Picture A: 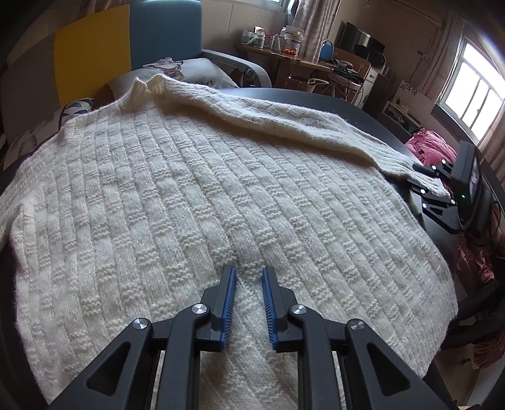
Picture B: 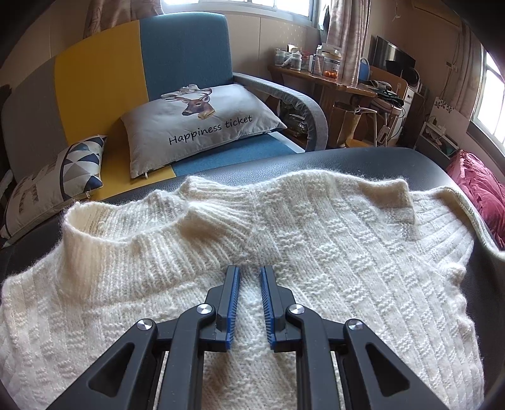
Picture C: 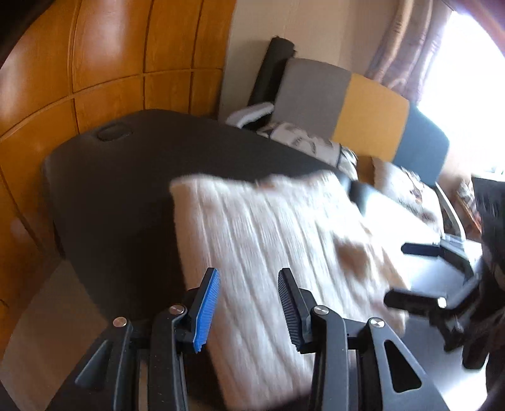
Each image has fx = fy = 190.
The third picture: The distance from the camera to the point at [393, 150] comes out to 81.1cm.
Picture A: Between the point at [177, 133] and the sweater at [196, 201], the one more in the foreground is the sweater at [196, 201].
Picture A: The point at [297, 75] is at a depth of 103.8cm.
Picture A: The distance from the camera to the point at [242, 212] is 15.0cm.
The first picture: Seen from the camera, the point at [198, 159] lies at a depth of 17.8cm.
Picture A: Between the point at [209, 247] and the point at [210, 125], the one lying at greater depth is the point at [210, 125].
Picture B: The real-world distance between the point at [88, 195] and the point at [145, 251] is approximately 46.7cm.
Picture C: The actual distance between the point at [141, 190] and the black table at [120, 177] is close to 7.4cm.
